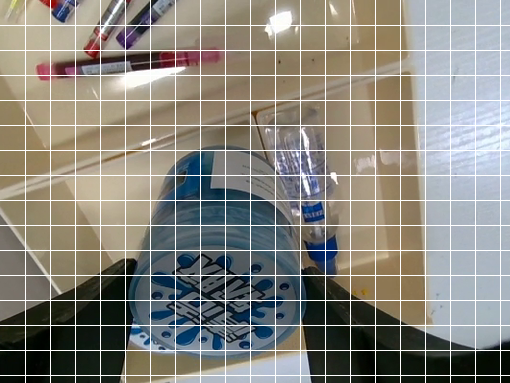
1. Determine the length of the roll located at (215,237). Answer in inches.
3.6
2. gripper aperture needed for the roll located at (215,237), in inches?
2.1
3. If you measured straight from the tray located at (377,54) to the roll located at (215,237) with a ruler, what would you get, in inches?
5.6
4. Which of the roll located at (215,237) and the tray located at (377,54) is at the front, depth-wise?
roll
